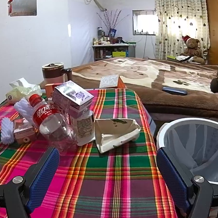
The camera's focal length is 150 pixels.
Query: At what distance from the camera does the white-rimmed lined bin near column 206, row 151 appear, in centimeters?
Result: about 36.2cm
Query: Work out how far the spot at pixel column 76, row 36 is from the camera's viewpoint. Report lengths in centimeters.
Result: about 208.8cm
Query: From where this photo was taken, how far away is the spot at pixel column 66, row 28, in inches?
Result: about 72.4in
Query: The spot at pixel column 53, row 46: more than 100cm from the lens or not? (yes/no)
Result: yes
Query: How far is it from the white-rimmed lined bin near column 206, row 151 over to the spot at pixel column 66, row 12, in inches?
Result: about 88.7in
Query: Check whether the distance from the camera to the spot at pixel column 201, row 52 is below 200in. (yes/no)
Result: yes
